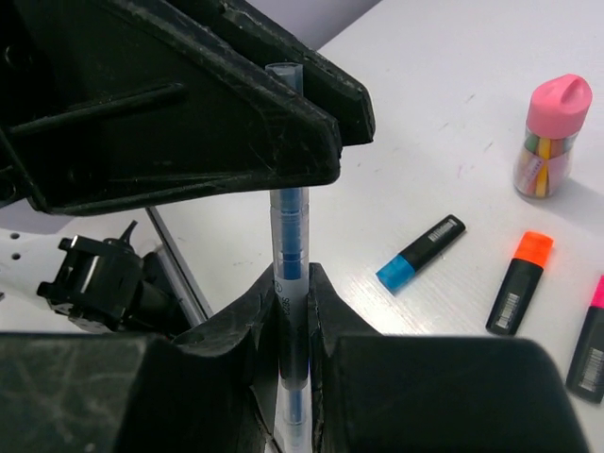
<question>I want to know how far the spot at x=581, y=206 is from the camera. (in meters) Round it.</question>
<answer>Somewhere near 0.36 m.</answer>
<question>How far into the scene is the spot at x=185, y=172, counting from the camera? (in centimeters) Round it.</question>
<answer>It's 9 cm away.</answer>
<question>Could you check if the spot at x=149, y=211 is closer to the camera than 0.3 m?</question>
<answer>No</answer>
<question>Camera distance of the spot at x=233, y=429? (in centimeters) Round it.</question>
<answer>About 7 cm from the camera.</answer>
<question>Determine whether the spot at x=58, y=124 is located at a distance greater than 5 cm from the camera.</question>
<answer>Yes</answer>
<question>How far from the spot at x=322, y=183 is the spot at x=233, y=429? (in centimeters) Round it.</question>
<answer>They're about 5 cm apart.</answer>
